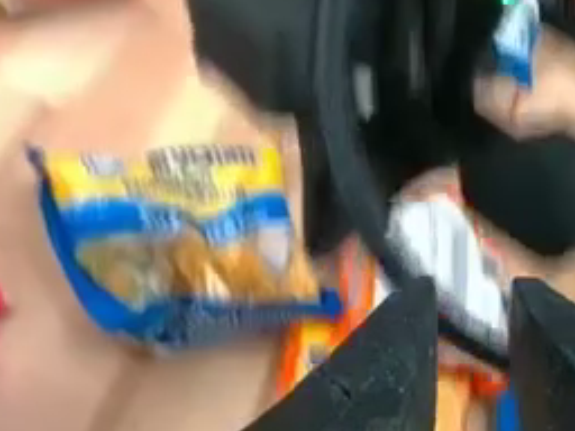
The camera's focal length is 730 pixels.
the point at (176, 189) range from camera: 0.389 m
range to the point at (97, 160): 0.382 m
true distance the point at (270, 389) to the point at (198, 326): 0.054 m
